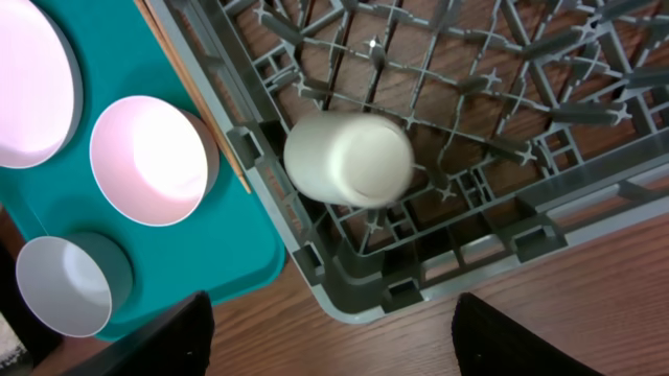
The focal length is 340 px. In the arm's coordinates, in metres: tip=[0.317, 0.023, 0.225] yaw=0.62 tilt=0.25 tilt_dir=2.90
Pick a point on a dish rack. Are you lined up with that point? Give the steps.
Dish rack: at (521, 90)
Going straight down, the gripper lands at: (373, 166)
Offset right in the image ~ 0.115 m
Offset up in the image ~ 0.067 m
Image right, in the arm's axes = (cos(yaw), sin(yaw)) = (cos(0.62), sin(0.62)) = (0.814, 0.581)
Image up, in the arm's axes = (-sin(yaw), cos(yaw)) = (-0.581, 0.814)
Move = offset right * image right + offset up * image up = 0.115 * (0.814, 0.581) + 0.067 * (-0.581, 0.814) = (0.055, 0.121) m
Target = tip + move = (0.317, 0.023) + (0.055, 0.121) = (0.372, 0.144) m
Distance to move = sqrt(0.055**2 + 0.121**2) = 0.133 m
Lined up (within 0.02 m)? 0.133 >= 0.02, so no
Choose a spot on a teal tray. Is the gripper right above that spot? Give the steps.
Teal tray: at (216, 254)
Going straight down, the gripper lands at: (373, 166)
Offset right in the image ~ -0.167 m
Offset up in the image ~ -0.105 m
Image right, in the arm's axes = (cos(yaw), sin(yaw)) = (cos(0.62), sin(0.62)) = (0.814, 0.581)
Image up, in the arm's axes = (-sin(yaw), cos(yaw)) = (-0.581, 0.814)
Move = offset right * image right + offset up * image up = -0.167 * (0.814, 0.581) + (-0.105) * (-0.581, 0.814) = (-0.075, -0.182) m
Target = tip + move = (0.317, 0.023) + (-0.075, -0.182) = (0.242, -0.159) m
Distance to move = sqrt((-0.075)**2 + (-0.182)**2) = 0.197 m
Lined up (within 0.02 m)? 0.197 >= 0.02, so no
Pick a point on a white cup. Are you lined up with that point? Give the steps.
White cup: at (73, 269)
Going straight down, the gripper lands at: (373, 166)
Offset right in the image ~ -0.355 m
Offset up in the image ~ -0.140 m
Image right, in the arm's axes = (cos(yaw), sin(yaw)) = (cos(0.62), sin(0.62)) = (0.814, 0.581)
Image up, in the arm's axes = (-sin(yaw), cos(yaw)) = (-0.581, 0.814)
Move = offset right * image right + offset up * image up = -0.355 * (0.814, 0.581) + (-0.140) * (-0.581, 0.814) = (-0.208, -0.320) m
Target = tip + move = (0.317, 0.023) + (-0.208, -0.320) = (0.109, -0.297) m
Distance to move = sqrt((-0.208)**2 + (-0.320)**2) = 0.382 m
Lined up (within 0.02 m)? 0.382 >= 0.02, so no
